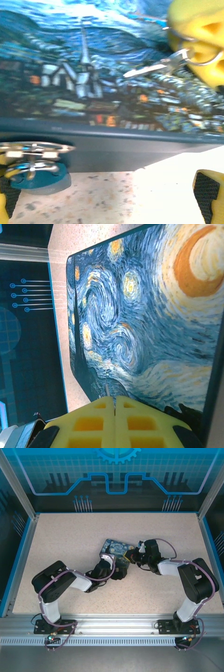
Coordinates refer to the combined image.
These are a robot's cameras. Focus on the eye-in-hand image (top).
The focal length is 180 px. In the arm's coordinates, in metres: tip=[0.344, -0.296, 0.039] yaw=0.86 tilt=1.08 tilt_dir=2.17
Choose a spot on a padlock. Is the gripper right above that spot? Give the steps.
Padlock: pixel (44, 178)
Where the gripper would land: (86, 186)
Error right in the picture ≈ -0.030 m
Error up in the picture ≈ -0.003 m
Picture right, in the arm's axes = (cos(yaw), sin(yaw)) = (cos(0.86), sin(0.86)) = (0.652, 0.758)
Picture up, in the arm's axes = (-sin(yaw), cos(yaw)) = (-0.758, 0.652)
Move = error right · picture right + error up · picture up = -0.030 · (0.652, 0.758) + (-0.003) · (-0.758, 0.652) = (-0.017, -0.025) m
New position = tip + move = (0.344, -0.296) + (-0.017, -0.025) = (0.327, -0.321) m
Length of the move = √((-0.017)² + (-0.025)²) = 0.030 m
Lined up (within 0.02 m)? 0.030 ≥ 0.02, so no
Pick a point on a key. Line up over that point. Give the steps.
Key: pixel (152, 70)
Where the gripper would land: (86, 186)
Error right in the picture ≈ -0.002 m
Error up in the picture ≈ 0.033 m
Picture right, in the arm's axes = (cos(yaw), sin(yaw)) = (cos(0.86), sin(0.86)) = (0.652, 0.758)
Picture up, in the arm's axes = (-sin(yaw), cos(yaw)) = (-0.758, 0.652)
Move = error right · picture right + error up · picture up = -0.002 · (0.652, 0.758) + 0.033 · (-0.758, 0.652) = (-0.026, 0.020) m
New position = tip + move = (0.344, -0.296) + (-0.026, 0.020) = (0.318, -0.276) m
Length of the move = √((-0.026)² + 0.020²) = 0.033 m
Lined up to begin with (within 0.02 m)? 0.033 ≥ 0.02, so no
